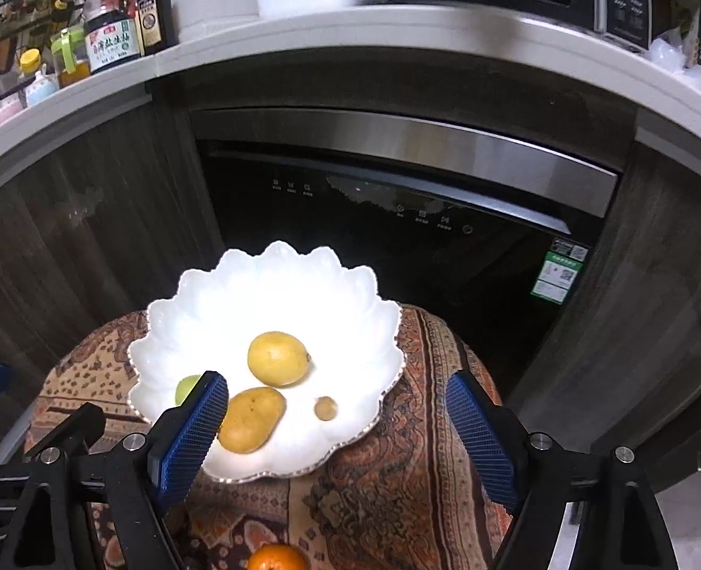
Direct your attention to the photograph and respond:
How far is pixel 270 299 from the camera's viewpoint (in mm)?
392

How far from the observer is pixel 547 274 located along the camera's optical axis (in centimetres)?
33.2

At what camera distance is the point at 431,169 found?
336 mm

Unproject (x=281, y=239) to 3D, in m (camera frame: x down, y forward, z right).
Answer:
(-0.076, 0.530, -0.114)

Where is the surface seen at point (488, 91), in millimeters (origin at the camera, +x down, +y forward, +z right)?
(-178, 246, 130)

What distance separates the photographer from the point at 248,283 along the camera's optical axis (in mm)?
394

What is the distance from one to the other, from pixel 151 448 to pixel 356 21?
0.334 m

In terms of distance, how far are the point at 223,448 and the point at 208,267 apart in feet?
1.584

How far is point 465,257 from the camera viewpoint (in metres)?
0.381

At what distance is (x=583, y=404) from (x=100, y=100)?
0.903 m

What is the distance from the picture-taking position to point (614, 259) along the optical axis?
273mm

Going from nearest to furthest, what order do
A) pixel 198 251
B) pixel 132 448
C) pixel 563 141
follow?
pixel 132 448
pixel 563 141
pixel 198 251

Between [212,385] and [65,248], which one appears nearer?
[212,385]

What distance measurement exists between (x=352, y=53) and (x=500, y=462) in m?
0.356

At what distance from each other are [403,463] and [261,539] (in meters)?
0.150

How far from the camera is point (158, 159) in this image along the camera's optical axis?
1.528ft

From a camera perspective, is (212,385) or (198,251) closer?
(212,385)

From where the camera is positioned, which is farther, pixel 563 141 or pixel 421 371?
pixel 421 371

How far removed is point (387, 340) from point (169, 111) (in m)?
0.504

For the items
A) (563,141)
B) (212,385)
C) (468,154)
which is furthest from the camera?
(468,154)

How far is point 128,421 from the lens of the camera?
0.293m

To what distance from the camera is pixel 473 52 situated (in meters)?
0.208

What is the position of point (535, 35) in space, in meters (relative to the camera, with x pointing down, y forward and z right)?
(-0.194, 0.170, 0.149)
